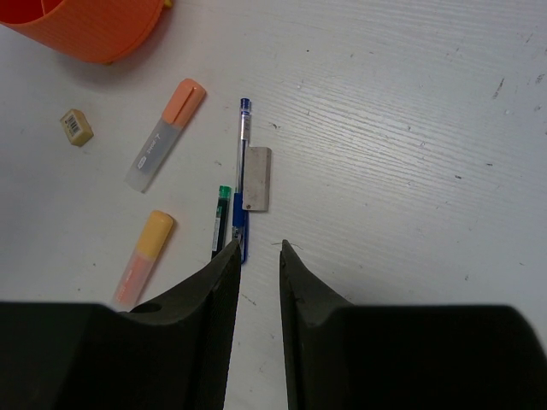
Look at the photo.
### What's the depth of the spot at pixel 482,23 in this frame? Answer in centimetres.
Somewhere near 24.3 centimetres.

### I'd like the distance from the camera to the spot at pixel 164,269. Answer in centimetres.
32.6 centimetres.

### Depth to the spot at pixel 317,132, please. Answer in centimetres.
Maybe 28.0 centimetres.

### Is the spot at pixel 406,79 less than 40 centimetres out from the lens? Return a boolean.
true

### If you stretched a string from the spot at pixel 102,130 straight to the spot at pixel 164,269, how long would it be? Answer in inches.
Around 6.5 inches.

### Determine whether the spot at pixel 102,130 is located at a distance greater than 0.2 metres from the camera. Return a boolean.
true

